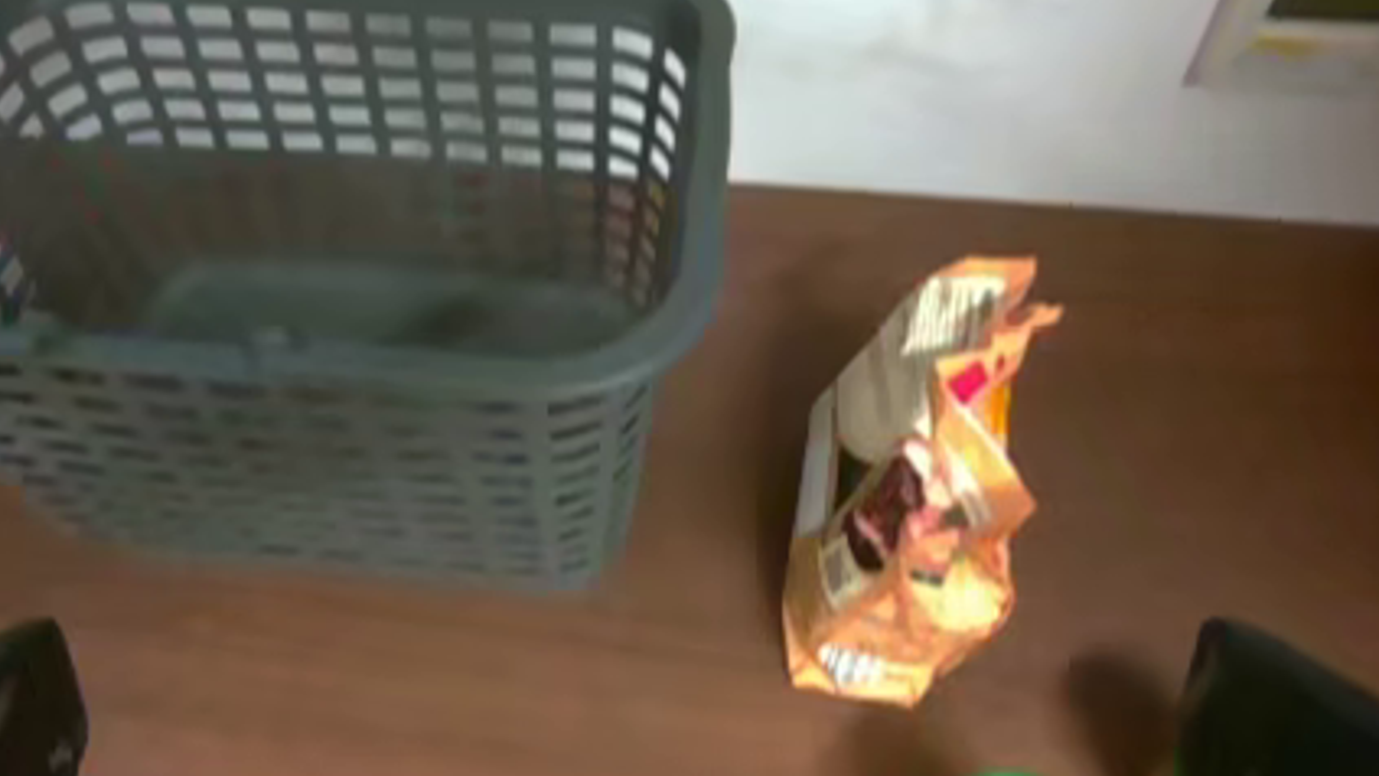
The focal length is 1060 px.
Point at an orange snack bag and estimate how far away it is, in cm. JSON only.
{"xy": [917, 503], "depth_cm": 50.1}
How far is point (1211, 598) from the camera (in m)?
0.64
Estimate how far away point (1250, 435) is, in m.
0.72
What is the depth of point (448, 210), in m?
0.72
